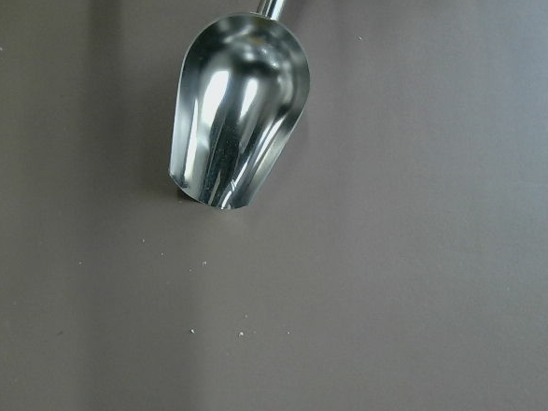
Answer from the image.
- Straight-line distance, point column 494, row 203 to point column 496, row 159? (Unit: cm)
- 3.6 centimetres
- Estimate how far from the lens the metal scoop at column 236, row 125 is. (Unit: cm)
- 33.2 centimetres
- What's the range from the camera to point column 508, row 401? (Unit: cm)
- 35.3 centimetres
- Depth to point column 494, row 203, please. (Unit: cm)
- 35.9 centimetres
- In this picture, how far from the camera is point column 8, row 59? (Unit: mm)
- 353 millimetres
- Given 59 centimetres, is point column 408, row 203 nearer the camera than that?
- yes
